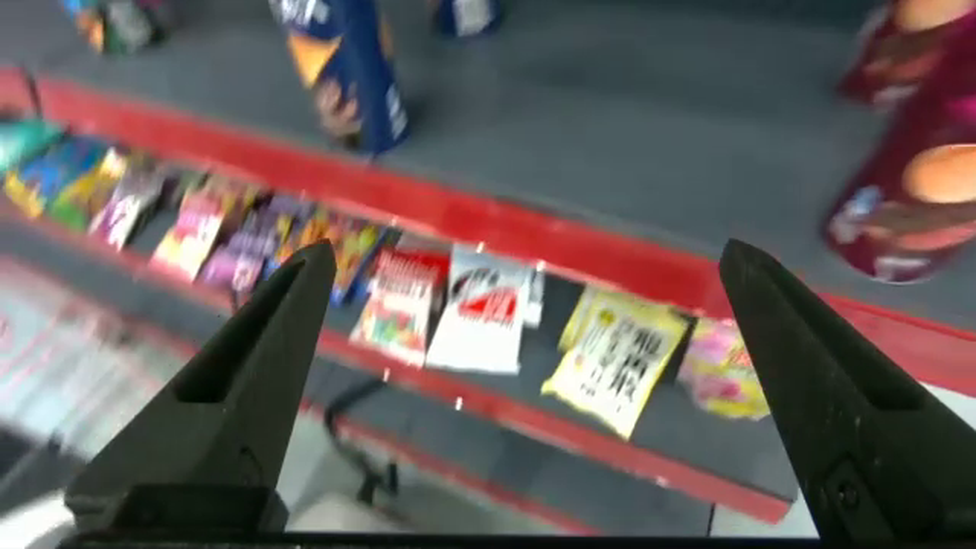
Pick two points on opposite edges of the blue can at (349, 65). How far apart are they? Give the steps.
True span ≈ 6.3 cm
Endpoints: (305, 84), (391, 49)
Span in the image = sqrt((391 - 305)^2 + (84 - 49)^2) = 93 px
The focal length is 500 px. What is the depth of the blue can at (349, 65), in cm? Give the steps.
Depth = focal length * true span / span in the image = 500 * 6.3 / 93 = 33.9 cm
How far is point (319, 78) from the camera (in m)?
0.325
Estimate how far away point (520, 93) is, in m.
0.429
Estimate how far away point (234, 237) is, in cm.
90.9
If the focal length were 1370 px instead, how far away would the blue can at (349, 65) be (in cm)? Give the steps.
Depth = focal length * true span / span in the image = 1370 * 6.3 / 93 = 92.8 cm
